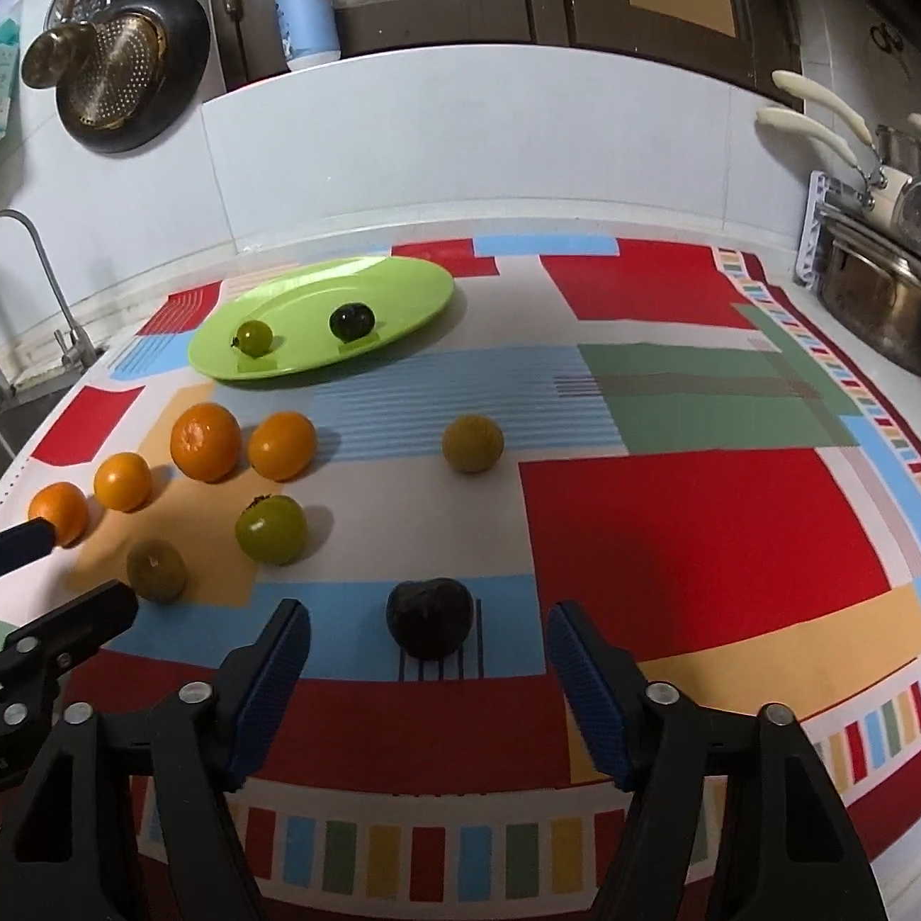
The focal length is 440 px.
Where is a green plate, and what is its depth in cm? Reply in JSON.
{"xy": [407, 292], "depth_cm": 32.9}
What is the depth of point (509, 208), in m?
0.39
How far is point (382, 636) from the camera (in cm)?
14.6
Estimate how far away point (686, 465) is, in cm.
18.4
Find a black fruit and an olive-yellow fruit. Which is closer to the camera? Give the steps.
Black fruit: pixel (427, 615), depth ≈ 12.6 cm
Olive-yellow fruit: pixel (475, 439), depth ≈ 18.2 cm
Depths: 12.6 < 18.2
Closer: black fruit
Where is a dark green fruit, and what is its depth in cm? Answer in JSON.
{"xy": [352, 321], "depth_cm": 27.1}
